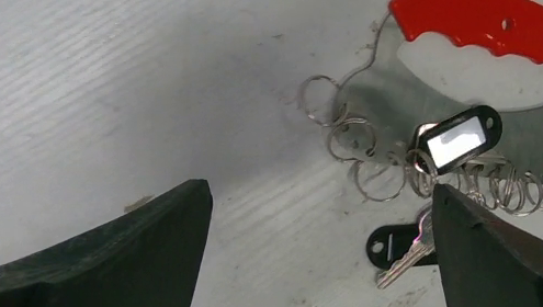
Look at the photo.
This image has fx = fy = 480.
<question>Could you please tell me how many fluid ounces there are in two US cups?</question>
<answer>There are 16 US fluid ounces in two US cups.</answer>
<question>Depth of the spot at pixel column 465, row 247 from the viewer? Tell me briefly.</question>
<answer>It's 4.2 inches away.</answer>
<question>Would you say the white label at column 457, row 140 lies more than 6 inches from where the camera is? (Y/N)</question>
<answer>Y.</answer>
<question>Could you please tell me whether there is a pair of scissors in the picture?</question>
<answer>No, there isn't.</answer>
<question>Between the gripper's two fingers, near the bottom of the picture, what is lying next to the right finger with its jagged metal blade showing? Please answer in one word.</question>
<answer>Key</answer>
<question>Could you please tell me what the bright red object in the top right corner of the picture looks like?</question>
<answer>It looks like a red handle with a wavy edge and a small hole in it.</answer>
